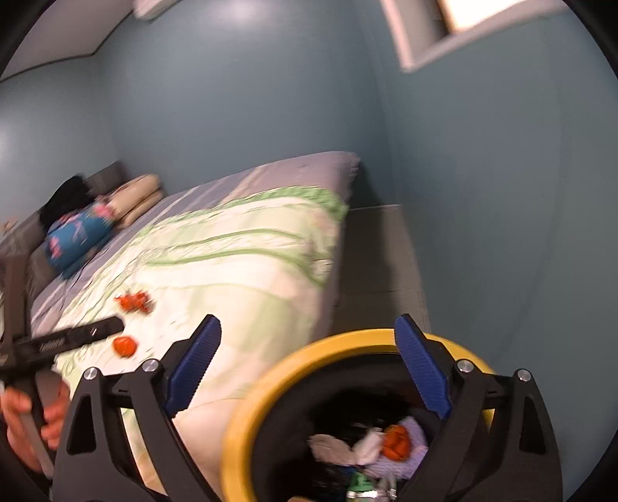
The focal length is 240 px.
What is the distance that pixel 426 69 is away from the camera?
1.280 feet

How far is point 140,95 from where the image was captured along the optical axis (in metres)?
1.44

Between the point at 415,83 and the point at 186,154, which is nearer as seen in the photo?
the point at 415,83

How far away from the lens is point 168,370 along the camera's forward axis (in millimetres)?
71

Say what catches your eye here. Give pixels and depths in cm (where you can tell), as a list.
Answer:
- yellow-rimmed black bin [270,386]: 21.4 cm
- ball [124,346]: 31.9 cm
- folded blanket [101,220]
- wrapper [134,301]: 43.8 cm

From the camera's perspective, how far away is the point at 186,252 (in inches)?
24.85

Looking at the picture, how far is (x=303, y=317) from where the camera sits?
0.40m

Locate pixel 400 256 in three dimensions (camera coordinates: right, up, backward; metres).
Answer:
(0.472, -0.031, -1.169)

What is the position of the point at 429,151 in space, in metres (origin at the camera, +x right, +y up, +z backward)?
(0.358, 0.294, -0.597)

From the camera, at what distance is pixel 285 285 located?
1.380 feet

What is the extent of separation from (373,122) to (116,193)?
6.994 ft

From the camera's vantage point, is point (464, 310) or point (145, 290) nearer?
point (464, 310)

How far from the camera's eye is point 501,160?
21.8 centimetres

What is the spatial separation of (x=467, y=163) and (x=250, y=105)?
1575mm

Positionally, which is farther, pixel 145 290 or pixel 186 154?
pixel 186 154

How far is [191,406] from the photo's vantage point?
0.733ft

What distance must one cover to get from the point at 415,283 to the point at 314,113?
1.23 meters

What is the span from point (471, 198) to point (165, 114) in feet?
7.34
